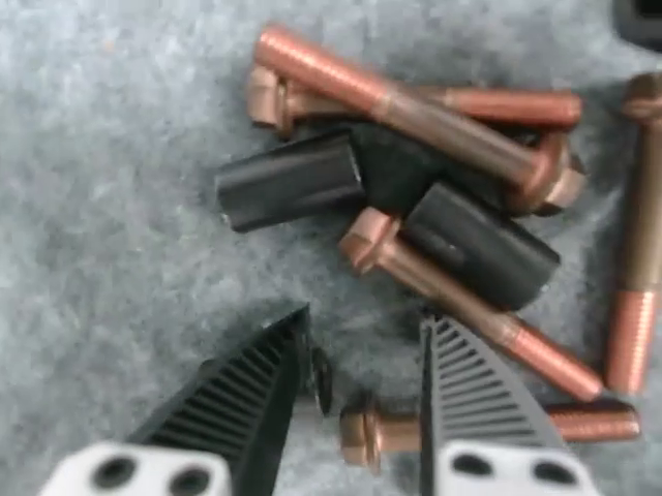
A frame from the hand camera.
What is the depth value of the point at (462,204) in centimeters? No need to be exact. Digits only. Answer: 10
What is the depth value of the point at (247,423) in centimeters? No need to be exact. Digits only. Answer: 9
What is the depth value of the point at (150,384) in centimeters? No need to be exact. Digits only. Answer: 14
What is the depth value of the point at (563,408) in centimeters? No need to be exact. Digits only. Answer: 12
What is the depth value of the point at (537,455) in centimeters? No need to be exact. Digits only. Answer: 6
